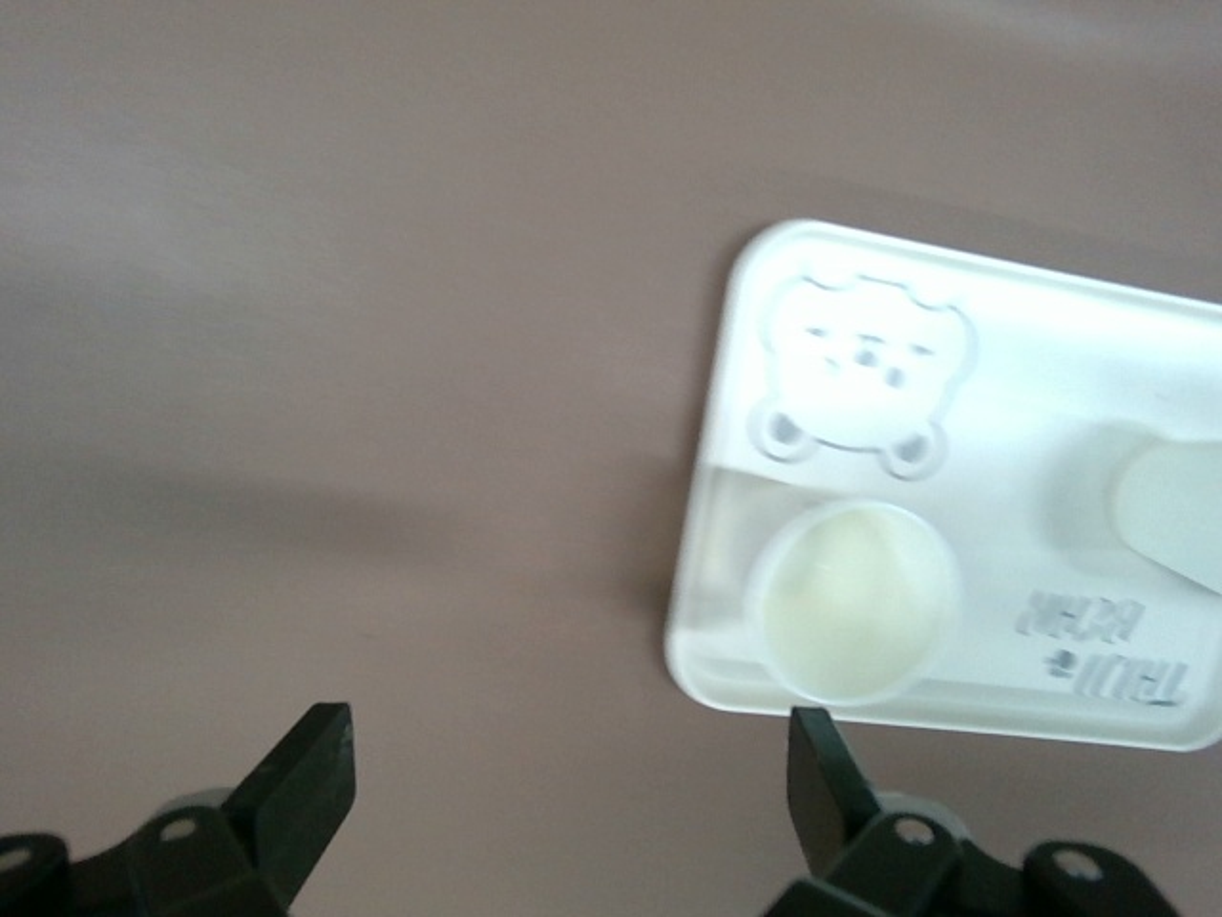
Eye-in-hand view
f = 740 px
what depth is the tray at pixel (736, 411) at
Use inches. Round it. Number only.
13

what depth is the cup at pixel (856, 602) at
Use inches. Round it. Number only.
13

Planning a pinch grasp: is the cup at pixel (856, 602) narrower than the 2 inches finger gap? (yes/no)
no

